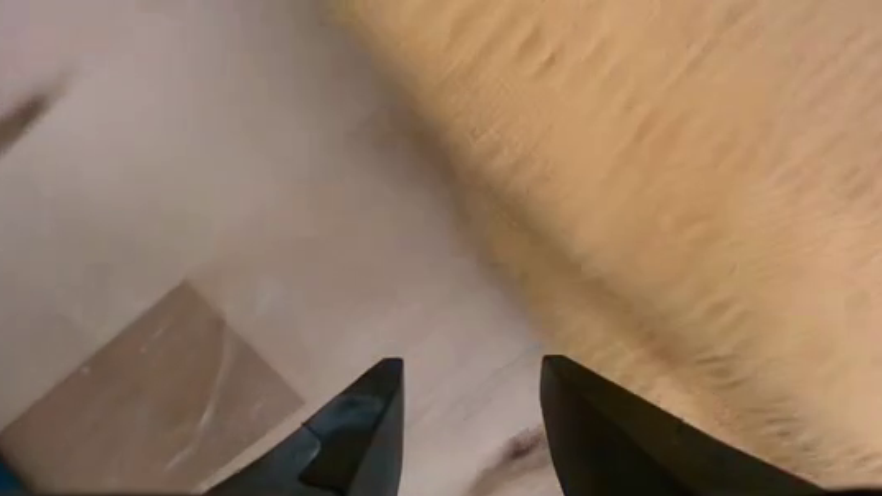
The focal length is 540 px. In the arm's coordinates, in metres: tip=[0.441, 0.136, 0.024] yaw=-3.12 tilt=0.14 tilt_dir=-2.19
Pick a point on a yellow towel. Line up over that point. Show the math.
Yellow towel: at (695, 142)
Where the gripper would land: (455, 341)
Error right in the image ≈ 0.056 m
Error up in the image ≈ 0.049 m
Image right, in the arm's axes = (cos(yaw), sin(yaw)) = (cos(-3.12), sin(-3.12)) = (-1.000, -0.022)
Image up, in the arm's axes = (-sin(yaw), cos(yaw)) = (0.022, -1.000)
Move = error right × image right + error up × image up = 0.056 × (-1.000, -0.022) + 0.049 × (0.022, -1.000) = (-0.055, -0.050) m
New position = tip + move = (0.441, 0.136) + (-0.055, -0.050) = (0.386, 0.086) m
Length of the move = √((-0.055)² + (-0.050)²) = 0.074 m
Already lined up (within 0.02 m)? 0.074 ≥ 0.02, so no
